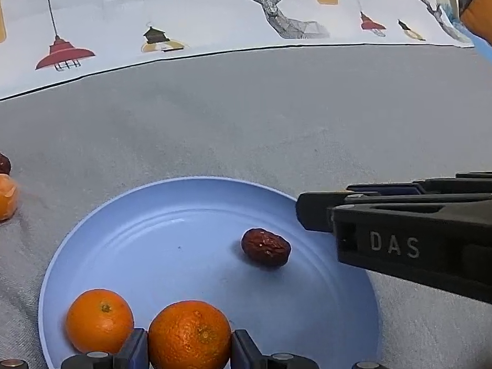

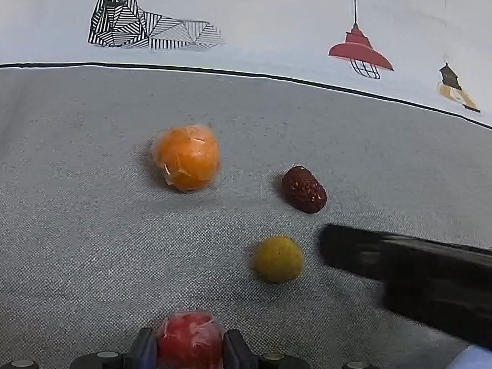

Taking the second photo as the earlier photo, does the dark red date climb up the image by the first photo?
No
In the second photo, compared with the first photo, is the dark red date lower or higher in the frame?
Higher
